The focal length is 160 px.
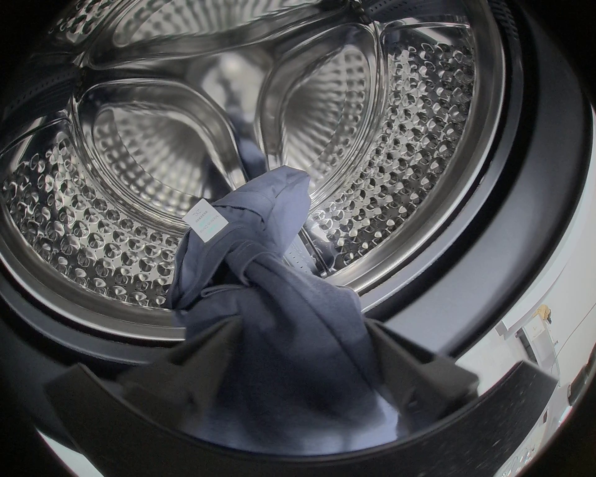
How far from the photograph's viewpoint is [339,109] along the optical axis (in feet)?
0.705

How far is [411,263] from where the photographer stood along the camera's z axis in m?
0.092

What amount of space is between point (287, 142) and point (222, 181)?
0.388ft

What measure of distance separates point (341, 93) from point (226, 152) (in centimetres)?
19.9

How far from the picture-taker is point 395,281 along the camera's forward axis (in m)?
0.094

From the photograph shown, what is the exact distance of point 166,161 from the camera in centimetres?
17.7

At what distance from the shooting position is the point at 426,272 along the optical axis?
84 mm

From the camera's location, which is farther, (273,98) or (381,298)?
(273,98)

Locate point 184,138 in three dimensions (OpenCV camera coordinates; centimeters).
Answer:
(-15.5, -13.7, 16.9)

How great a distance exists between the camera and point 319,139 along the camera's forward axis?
243 mm

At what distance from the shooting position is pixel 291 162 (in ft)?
0.823

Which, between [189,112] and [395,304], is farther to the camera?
[189,112]

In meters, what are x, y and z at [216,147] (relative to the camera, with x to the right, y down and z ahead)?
(-0.115, -0.128, 0.193)

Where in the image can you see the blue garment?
(292, 335)

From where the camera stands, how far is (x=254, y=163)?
224mm

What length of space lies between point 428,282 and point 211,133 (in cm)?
27.7

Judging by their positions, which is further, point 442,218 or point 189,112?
point 189,112

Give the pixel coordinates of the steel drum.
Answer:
(155, 143)

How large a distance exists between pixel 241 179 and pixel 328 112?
17.7 cm
